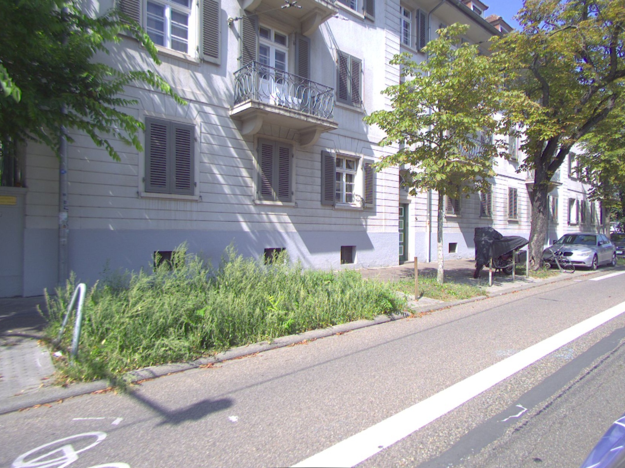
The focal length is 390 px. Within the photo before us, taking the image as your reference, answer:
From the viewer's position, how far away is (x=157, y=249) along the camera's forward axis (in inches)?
357

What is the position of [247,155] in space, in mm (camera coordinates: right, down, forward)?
(-1779, -2067, 10585)

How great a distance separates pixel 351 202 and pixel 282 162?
3.28 m

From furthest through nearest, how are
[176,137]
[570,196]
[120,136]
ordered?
1. [570,196]
2. [176,137]
3. [120,136]

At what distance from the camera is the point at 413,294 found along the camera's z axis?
8682mm

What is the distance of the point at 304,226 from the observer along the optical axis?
11958mm

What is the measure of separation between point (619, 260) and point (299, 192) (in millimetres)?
16725

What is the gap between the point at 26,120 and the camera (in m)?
5.70

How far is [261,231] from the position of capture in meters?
10.9

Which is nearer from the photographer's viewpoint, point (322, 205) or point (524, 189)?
point (322, 205)

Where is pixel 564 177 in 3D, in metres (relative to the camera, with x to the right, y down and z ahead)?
(17.71, -3.82, 27.05)

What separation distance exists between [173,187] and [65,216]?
235 cm

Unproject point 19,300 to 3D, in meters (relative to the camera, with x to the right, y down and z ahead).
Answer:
(-5.42, 1.18, 7.22)

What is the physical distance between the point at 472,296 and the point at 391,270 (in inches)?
172

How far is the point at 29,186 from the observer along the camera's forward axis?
7.50 m

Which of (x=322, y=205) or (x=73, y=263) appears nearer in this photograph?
(x=73, y=263)

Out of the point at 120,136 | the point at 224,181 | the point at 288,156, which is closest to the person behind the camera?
the point at 120,136

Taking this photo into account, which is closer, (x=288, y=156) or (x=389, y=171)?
(x=288, y=156)

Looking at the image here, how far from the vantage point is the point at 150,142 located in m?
8.93

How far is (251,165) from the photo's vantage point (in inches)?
420

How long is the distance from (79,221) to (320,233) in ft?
21.6

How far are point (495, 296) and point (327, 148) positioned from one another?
6.57 metres

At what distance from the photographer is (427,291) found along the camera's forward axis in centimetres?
888
